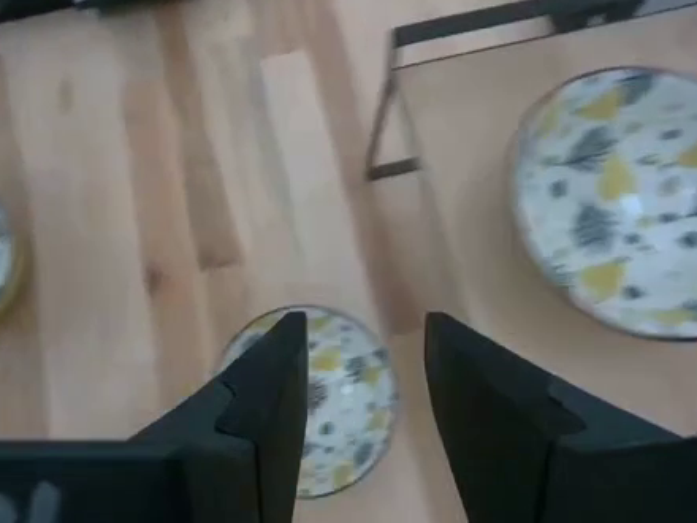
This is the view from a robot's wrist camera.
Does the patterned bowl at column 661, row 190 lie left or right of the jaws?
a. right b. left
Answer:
a
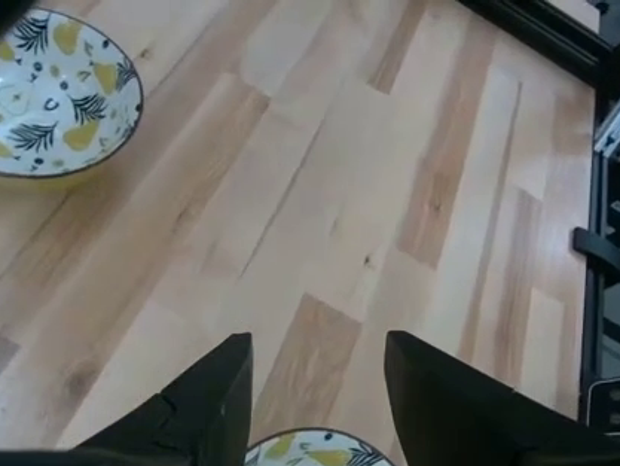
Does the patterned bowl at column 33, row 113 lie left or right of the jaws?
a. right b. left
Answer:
b
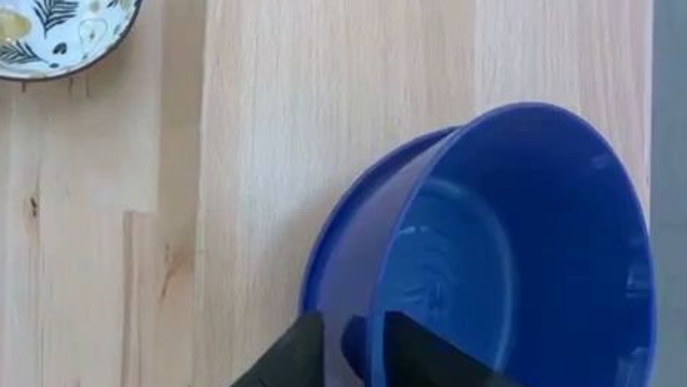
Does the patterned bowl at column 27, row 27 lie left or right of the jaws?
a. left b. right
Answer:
a
